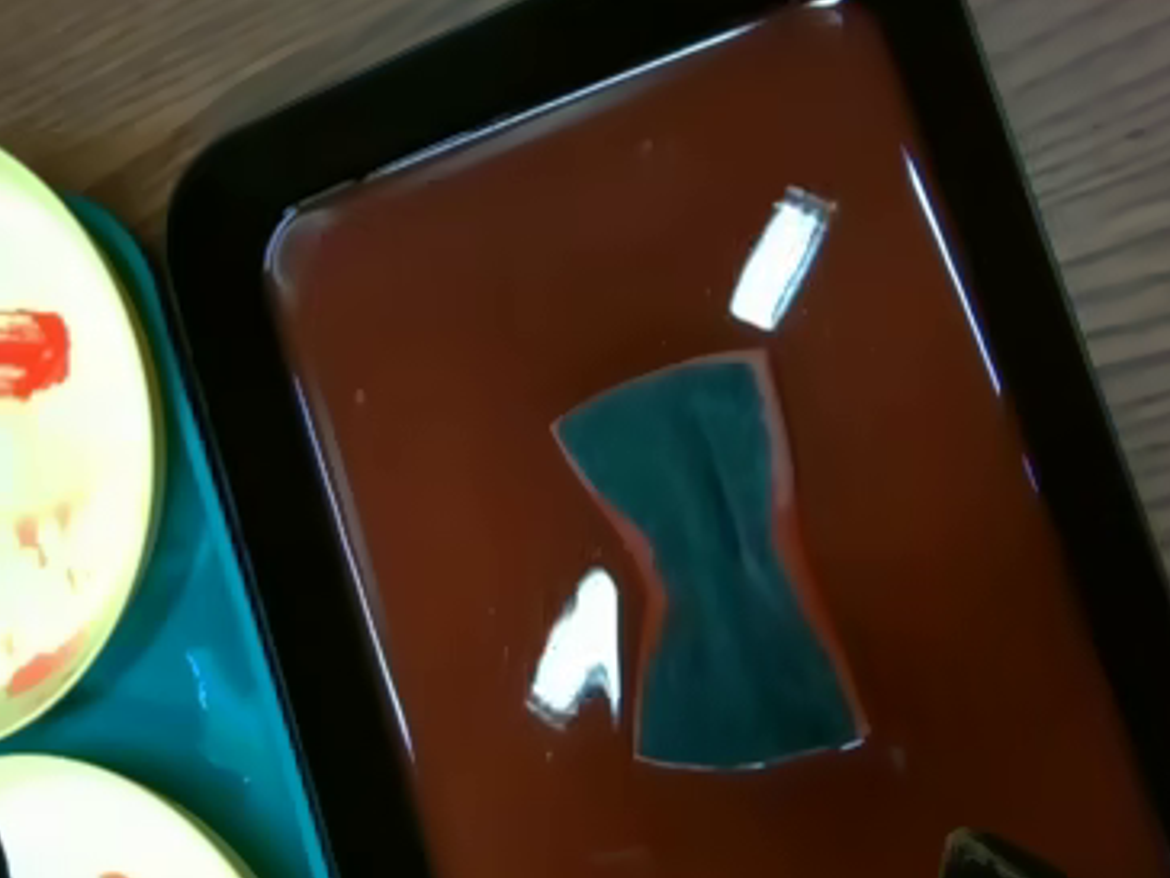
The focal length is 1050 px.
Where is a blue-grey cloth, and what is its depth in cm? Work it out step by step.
Location: (715, 570)
Endpoints: (654, 375), (755, 767)
Apparent size = √((755 - 654)² + (767 - 375)²) = 405 px
True size ≈ 9.0 cm
Depth = focal length · true size / apparent size = 1050 · 9.0 / 405 = 23.3 cm
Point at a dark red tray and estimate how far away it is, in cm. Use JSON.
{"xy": [409, 345], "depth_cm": 28.0}
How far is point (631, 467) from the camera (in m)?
0.24
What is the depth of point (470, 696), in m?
0.27
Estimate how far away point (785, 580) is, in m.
0.23
